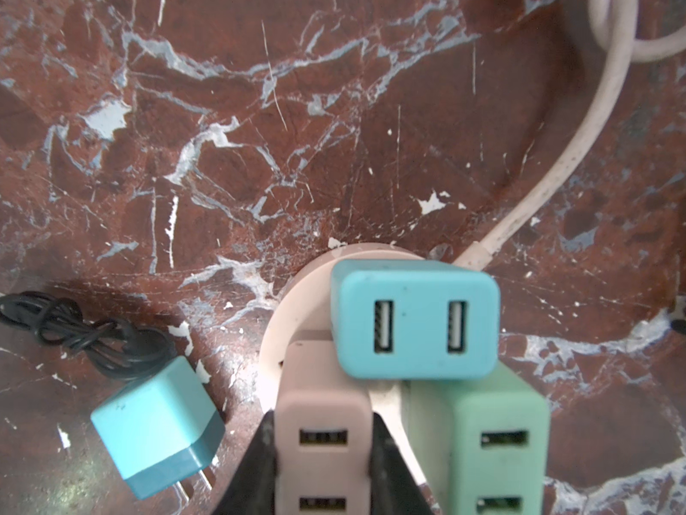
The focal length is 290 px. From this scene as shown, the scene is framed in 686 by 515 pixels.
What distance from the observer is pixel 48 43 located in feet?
0.395

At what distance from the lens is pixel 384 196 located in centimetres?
14.3

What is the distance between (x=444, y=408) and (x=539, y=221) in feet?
0.352

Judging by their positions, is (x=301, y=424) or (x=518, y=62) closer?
(x=301, y=424)

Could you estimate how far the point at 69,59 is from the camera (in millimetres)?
122

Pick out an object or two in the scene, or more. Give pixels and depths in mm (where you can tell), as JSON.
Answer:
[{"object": "teal plug", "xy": [414, 316], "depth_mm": 85}, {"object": "pink plug", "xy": [323, 428], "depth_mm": 80}, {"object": "green plug", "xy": [497, 437], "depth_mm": 85}, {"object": "round pink power strip", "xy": [296, 312]}]

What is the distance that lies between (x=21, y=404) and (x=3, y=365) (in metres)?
0.022

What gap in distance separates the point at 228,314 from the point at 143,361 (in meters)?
0.040

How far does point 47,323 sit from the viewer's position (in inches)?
4.50

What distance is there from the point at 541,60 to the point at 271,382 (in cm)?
18.3

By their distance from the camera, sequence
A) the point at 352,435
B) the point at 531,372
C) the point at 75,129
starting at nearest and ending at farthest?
the point at 352,435 → the point at 75,129 → the point at 531,372

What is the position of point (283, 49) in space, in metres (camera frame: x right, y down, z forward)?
(-0.028, -0.088, 0.130)

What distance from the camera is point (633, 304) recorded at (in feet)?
0.531

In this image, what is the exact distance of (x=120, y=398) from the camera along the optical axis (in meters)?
0.119

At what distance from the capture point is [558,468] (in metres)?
0.171

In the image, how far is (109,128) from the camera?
0.127 meters

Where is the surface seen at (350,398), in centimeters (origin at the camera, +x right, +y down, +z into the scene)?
(0.2, 3.7, 8.2)
